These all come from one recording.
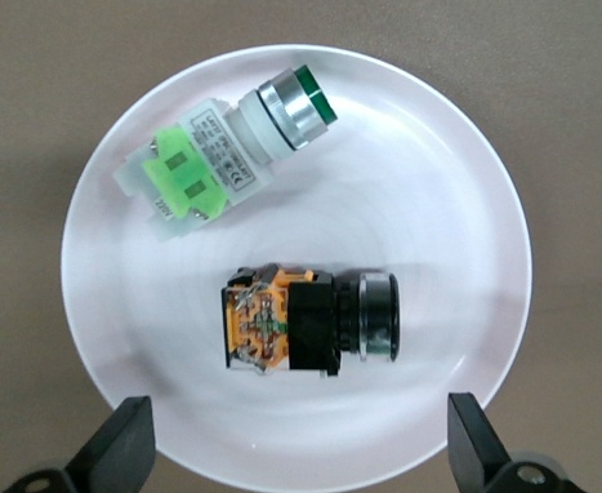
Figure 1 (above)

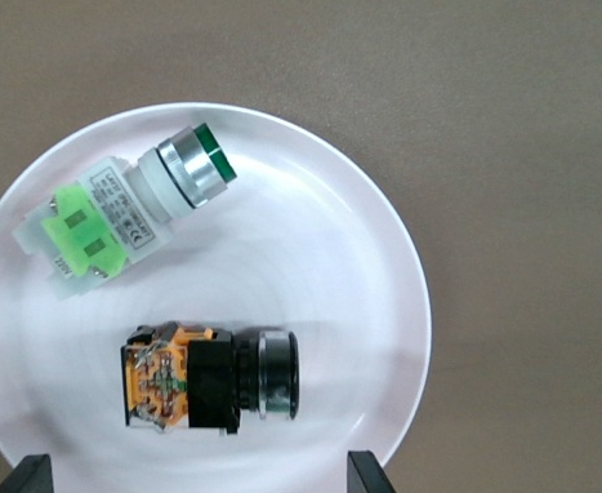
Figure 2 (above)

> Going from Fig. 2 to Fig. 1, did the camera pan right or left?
left
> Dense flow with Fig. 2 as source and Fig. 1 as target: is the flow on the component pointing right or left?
right
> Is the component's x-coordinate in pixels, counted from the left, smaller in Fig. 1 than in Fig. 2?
no
